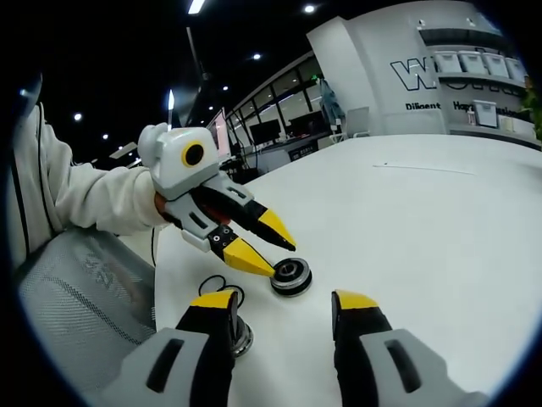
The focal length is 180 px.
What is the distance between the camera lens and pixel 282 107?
391.3 cm

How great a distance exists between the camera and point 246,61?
8.807 feet

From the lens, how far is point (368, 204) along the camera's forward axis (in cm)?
26.8

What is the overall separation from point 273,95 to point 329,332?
478.4cm

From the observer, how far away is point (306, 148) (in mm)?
2286

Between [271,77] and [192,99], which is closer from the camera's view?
[192,99]

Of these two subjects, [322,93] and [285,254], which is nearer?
[285,254]

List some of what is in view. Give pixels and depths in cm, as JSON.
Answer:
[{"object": "ringed wheel", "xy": [291, 276], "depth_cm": 16.3}]

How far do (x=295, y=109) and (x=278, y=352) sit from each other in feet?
14.224

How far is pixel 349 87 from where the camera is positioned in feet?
6.378

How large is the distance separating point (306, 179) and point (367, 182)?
19.3 centimetres

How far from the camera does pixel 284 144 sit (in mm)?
2237

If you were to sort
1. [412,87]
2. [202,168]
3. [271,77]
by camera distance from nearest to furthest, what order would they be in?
[202,168] → [412,87] → [271,77]

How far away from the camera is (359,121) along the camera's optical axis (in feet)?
6.553

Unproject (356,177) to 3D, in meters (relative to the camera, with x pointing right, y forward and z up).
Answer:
(0.182, 0.394, 0.072)

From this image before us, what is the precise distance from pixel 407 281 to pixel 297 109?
4236mm

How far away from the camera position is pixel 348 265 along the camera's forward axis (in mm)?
174

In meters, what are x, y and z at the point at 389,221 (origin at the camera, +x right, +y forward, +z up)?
(0.148, 0.210, -0.018)
